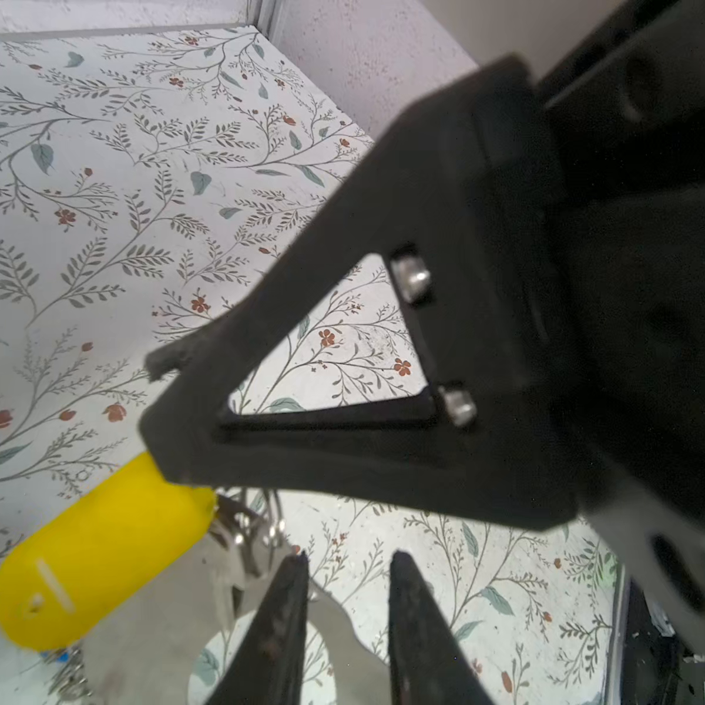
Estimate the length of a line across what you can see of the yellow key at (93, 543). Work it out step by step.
True size ≈ 2.3 cm
Opposite edges: (66, 510), (133, 592)
Size in the image = √((133 - 66)² + (592 - 510)²) = 106 px
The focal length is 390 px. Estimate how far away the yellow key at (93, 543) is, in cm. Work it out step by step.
Distance = focal length · true size / size in the image = 390 · 2.3 / 106 = 8.5 cm
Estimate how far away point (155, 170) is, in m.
0.35
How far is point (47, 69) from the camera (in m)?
0.36
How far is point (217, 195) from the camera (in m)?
0.37
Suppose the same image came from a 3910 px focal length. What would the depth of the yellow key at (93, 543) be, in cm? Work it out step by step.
Distance = focal length · true size / size in the image = 3910 · 2.3 / 106 = 84.8 cm
